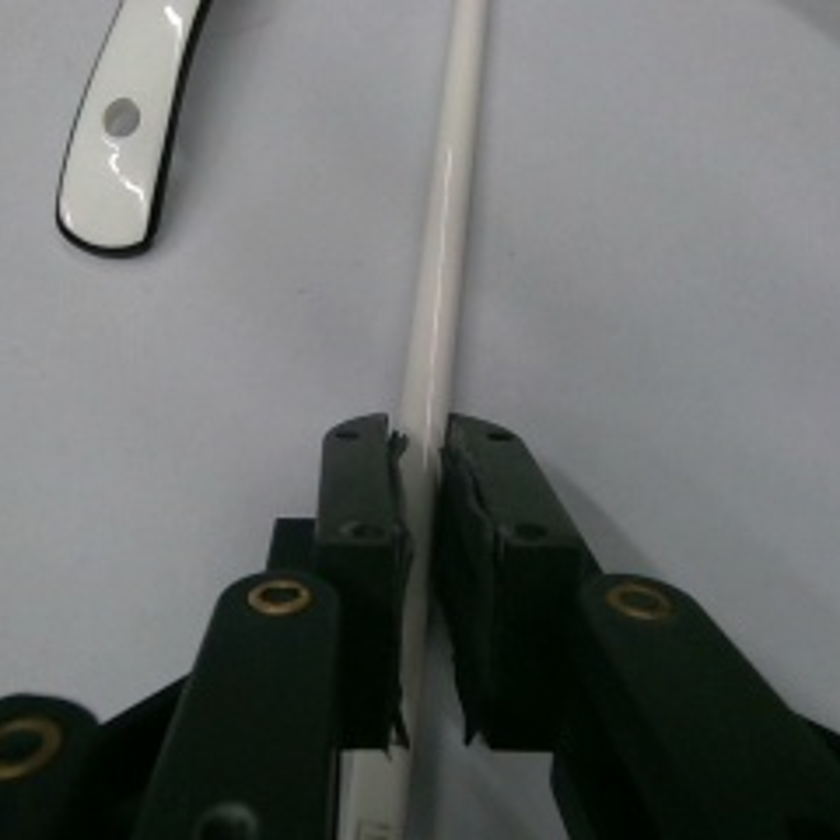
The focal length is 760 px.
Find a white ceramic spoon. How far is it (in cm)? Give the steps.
Pixel: (124, 141)
Endpoints: (78, 110), (170, 131)
Span in the image = √((170 − 78)² + (131 − 110)²) = 94 px
Physical span ≈ 1.6 cm
Depth = focal length × physical span / span in the image = 760 × 1.6 / 94 = 12.9 cm
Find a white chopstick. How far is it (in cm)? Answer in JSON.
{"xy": [449, 246], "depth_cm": 11.7}
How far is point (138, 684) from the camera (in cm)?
10.1
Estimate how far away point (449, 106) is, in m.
0.12
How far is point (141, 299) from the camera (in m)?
0.12
